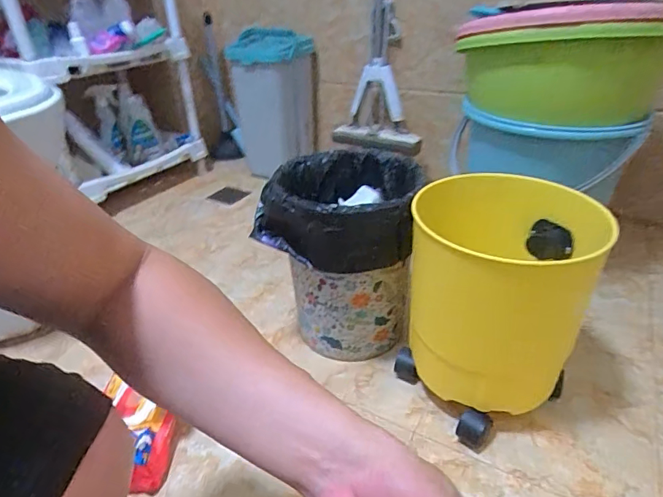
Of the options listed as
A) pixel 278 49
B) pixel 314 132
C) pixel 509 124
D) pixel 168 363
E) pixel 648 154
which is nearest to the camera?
pixel 168 363

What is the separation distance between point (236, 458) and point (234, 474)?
0.99 inches

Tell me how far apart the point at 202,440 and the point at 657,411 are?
25.57 inches

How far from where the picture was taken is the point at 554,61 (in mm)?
739

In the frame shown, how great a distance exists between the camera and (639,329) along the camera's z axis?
77.6 cm

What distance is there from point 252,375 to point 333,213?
313 mm

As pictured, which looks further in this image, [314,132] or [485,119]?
[314,132]

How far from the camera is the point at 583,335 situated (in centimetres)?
76.9

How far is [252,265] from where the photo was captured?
1.085 m

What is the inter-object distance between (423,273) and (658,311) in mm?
566

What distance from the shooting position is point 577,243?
0.613 meters

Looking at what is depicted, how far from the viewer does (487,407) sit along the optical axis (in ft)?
1.920

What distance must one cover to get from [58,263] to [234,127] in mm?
1293

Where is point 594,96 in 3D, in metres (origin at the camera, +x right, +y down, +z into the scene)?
(0.515, -0.297, 0.858)

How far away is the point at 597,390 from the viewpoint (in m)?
0.662

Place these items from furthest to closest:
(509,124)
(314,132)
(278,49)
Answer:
(314,132) > (278,49) > (509,124)

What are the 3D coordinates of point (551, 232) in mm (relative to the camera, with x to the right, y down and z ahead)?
(320, -24, 640)

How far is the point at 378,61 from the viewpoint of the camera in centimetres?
117.5

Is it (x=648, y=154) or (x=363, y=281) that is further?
(x=648, y=154)

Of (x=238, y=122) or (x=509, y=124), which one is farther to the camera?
(x=238, y=122)

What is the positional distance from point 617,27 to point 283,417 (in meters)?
0.688

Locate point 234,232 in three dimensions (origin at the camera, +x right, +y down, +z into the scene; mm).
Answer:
(-239, -40, 1125)

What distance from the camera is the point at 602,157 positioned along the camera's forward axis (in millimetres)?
742
